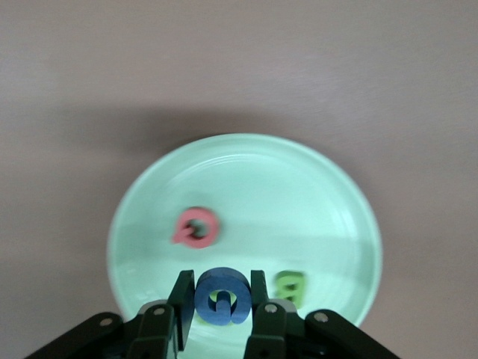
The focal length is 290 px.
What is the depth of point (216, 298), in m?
0.16
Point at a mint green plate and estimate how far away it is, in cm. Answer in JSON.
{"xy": [291, 211], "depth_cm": 22.5}
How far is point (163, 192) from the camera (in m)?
0.22
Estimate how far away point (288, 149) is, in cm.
19.9
